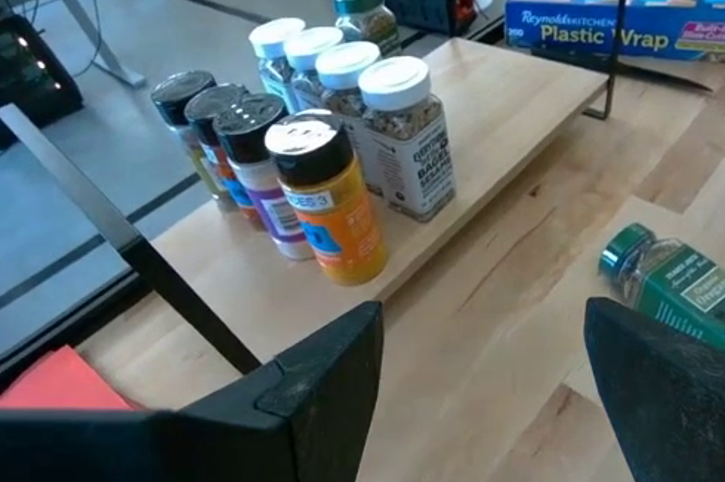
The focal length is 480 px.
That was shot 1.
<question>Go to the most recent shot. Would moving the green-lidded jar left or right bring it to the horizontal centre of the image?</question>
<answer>Left.</answer>
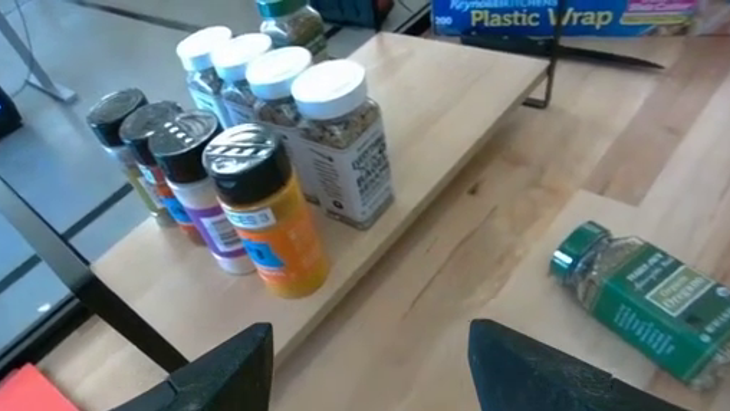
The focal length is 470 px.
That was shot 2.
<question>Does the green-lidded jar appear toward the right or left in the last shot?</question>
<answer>Right.</answer>
